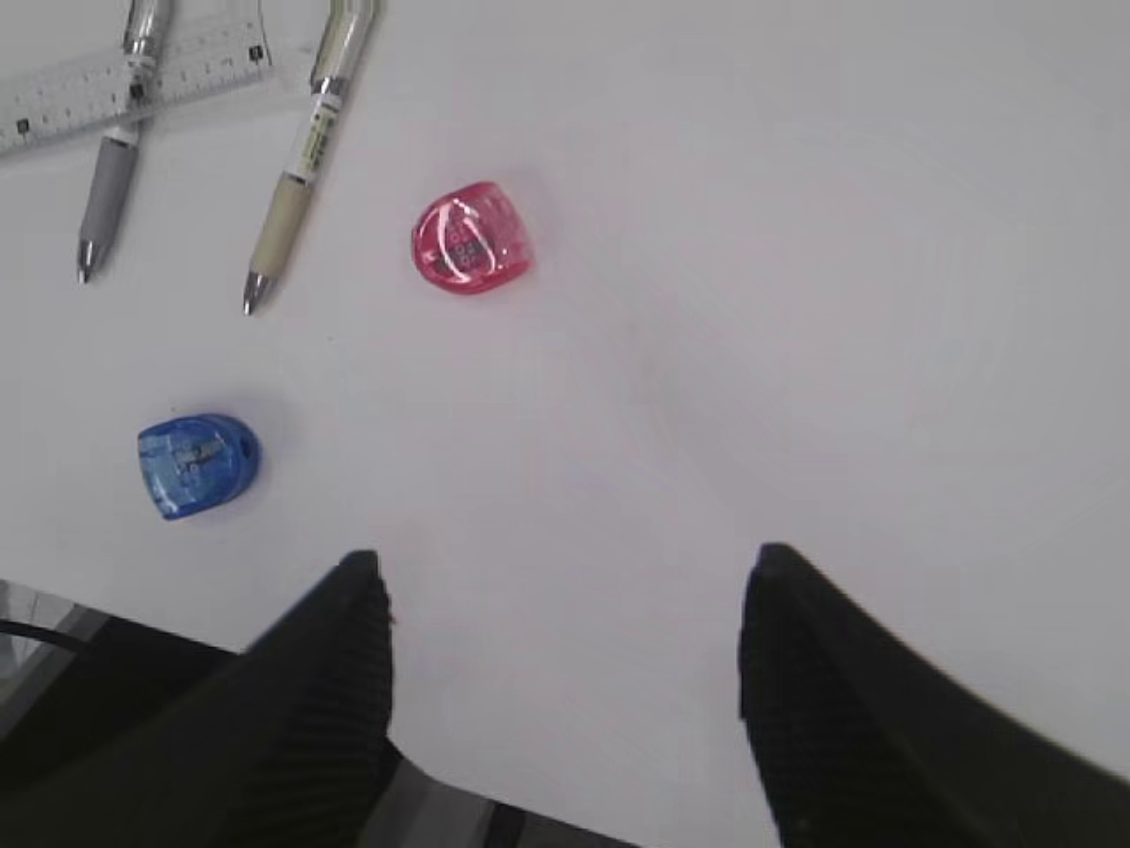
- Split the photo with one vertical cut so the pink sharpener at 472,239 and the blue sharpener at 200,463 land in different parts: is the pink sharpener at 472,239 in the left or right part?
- right
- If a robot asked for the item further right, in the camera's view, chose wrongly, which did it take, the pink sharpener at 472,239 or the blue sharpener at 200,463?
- the blue sharpener
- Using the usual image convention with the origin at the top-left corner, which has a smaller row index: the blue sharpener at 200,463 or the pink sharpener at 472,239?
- the pink sharpener
